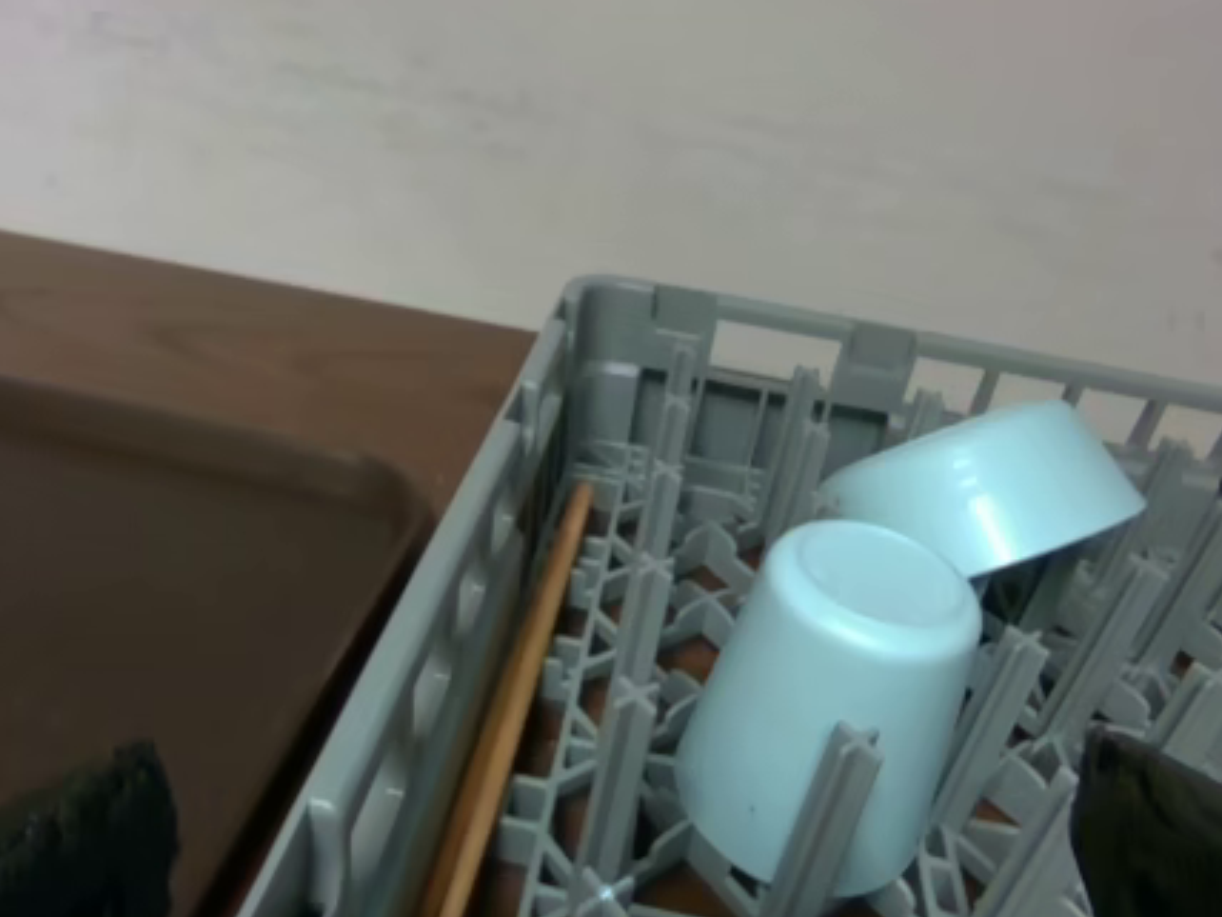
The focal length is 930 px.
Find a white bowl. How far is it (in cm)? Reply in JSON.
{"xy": [1000, 489], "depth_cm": 29.9}
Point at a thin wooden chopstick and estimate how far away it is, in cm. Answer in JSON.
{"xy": [492, 755], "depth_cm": 28.4}
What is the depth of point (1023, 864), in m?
0.226
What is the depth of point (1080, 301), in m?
0.557
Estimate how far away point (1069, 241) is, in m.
0.542
